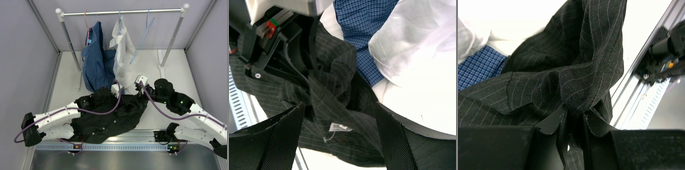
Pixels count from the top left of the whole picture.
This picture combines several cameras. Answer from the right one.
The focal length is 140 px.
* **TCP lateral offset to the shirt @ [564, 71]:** 0.8 cm to the left
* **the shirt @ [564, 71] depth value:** 12.1 cm
